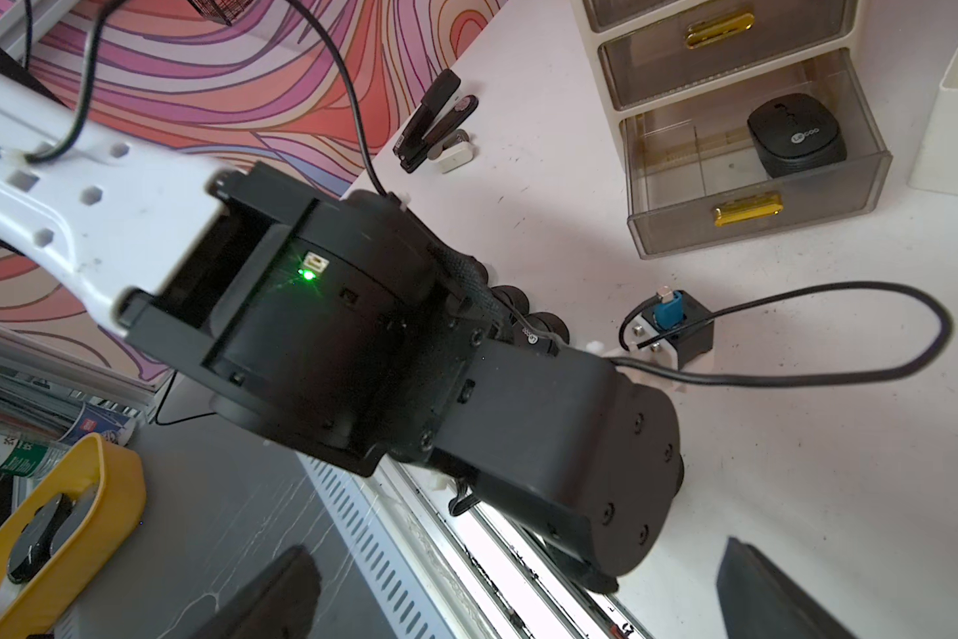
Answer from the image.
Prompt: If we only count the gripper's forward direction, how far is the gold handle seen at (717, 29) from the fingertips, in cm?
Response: 36.5 cm or so.

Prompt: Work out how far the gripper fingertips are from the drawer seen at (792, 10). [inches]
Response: I'd put it at 17.3 in.

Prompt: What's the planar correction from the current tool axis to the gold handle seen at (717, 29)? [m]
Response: It's 0.156 m right and 0.124 m up.

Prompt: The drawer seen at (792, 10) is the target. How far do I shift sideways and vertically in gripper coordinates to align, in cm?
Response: Go 21.1 cm right and 13.6 cm up.

